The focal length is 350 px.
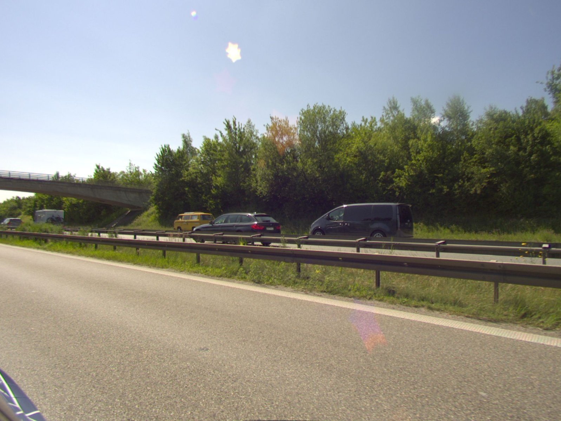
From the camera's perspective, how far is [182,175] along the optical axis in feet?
175

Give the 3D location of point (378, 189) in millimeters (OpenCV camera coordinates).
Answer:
(8896, -1880, 31755)

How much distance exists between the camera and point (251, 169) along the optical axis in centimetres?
4439

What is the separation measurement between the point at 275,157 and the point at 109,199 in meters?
39.5

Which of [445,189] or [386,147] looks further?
[386,147]

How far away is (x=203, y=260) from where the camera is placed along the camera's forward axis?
11.2m

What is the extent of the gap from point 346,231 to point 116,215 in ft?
225

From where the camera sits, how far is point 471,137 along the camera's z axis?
29.1 meters

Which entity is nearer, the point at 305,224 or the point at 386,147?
the point at 305,224

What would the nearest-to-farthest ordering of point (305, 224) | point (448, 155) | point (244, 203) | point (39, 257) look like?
point (305, 224) → point (39, 257) → point (448, 155) → point (244, 203)

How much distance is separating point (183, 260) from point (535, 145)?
86.7 feet

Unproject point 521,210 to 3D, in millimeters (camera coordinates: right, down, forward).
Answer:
(17181, 0, 24897)

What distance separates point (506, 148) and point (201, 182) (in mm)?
38307

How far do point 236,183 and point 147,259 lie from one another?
35.5 m

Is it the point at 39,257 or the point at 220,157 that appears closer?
the point at 39,257

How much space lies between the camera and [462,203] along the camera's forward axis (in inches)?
1069

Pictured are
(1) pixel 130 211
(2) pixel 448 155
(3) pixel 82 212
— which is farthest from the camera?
(3) pixel 82 212

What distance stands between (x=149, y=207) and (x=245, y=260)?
2479 inches

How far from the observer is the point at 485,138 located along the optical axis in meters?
25.5

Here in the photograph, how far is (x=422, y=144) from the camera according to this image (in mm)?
28299

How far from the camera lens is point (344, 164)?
36562mm

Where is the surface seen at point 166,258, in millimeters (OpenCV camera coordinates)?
(-4021, 1630, 12378)

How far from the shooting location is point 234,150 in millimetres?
47718
